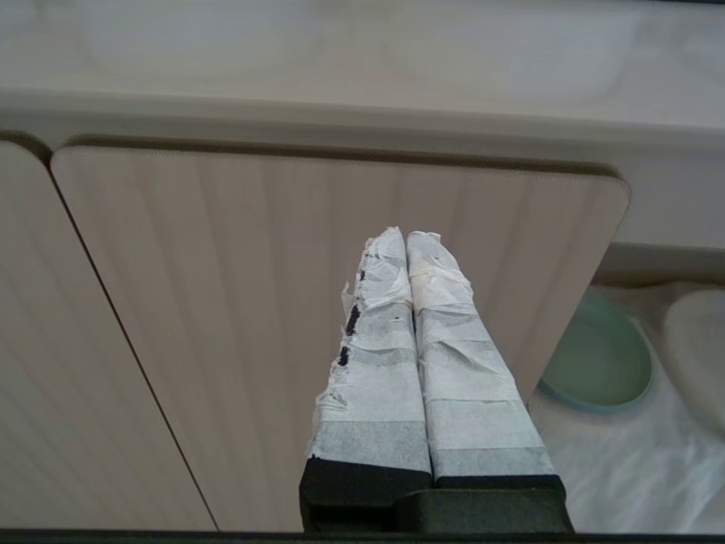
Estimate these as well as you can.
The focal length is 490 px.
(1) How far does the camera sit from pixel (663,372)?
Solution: 68.9 centimetres
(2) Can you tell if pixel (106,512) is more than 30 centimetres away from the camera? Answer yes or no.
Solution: yes
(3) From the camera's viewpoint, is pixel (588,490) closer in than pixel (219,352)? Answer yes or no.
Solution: no
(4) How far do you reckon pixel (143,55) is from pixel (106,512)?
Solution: 75.6 centimetres
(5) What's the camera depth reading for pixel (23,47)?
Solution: 34.5 centimetres
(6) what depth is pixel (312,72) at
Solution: 33.2 centimetres
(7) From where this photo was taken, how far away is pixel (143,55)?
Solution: 34.2 centimetres
